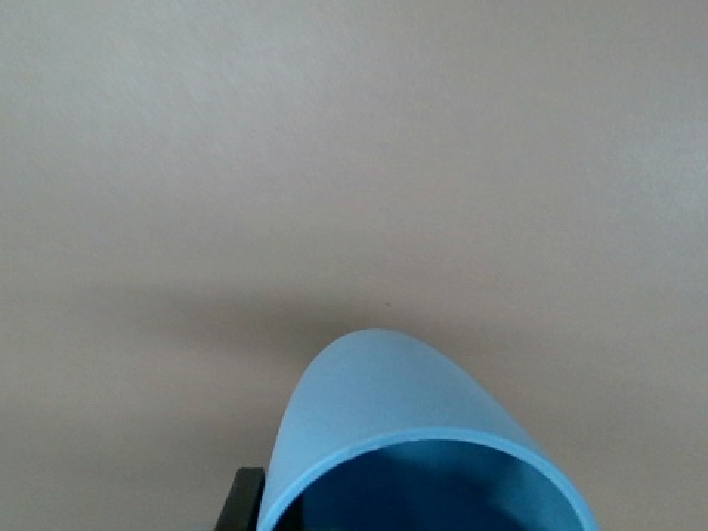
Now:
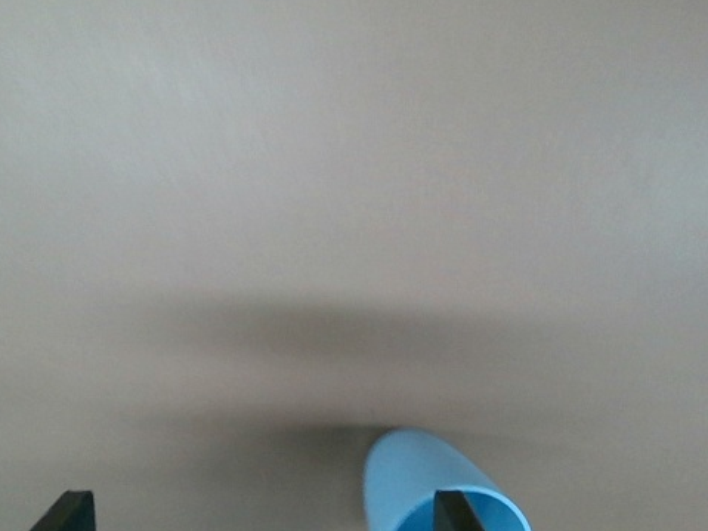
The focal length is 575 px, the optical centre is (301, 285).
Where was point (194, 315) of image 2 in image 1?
[201, 170]
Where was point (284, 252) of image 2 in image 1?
[308, 108]
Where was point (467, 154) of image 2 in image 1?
[524, 18]
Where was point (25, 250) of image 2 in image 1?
[21, 75]
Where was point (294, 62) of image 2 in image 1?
out of view
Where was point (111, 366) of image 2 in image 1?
[105, 217]
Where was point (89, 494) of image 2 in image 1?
on the gripper
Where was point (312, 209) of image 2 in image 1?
[344, 62]
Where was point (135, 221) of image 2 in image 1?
[145, 54]
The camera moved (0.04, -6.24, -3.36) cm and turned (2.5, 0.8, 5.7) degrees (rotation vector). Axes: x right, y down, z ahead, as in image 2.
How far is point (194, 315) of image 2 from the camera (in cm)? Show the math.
Same point in image 1: (201, 170)
Lens distortion: small
With the camera's turn undone = (201, 170) rotated by (-2.5, -0.8, -5.7) degrees = (184, 206)
Disparity in y = 206 - 315 = -109 px
Pixels from centre = 206 - 285 = -79 px
Depth = (focal length * move down - pixels from centre * move ahead) / disparity = (575 * (-6.24) - (-79) * (-3.36)) / (-109) = (-3588 - 265.44) / (-109) = -3853.44 / (-109) = 35.4 cm
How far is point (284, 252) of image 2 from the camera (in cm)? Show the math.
Same point in image 1: (308, 108)
Lens distortion: small
With the camera's turn undone = (308, 108) rotated by (-2.5, -0.8, -5.7) degrees = (284, 136)
Disparity in y = 136 - 252 = -116 px
Pixels from centre = 136 - 285 = -149 px
Depth = (focal length * move down - pixels from centre * move ahead) / disparity = (575 * (-6.24) - (-149) * (-3.36)) / (-116) = (-3588 - 500.64) / (-116) = -4088.64 / (-116) = 35.2 cm
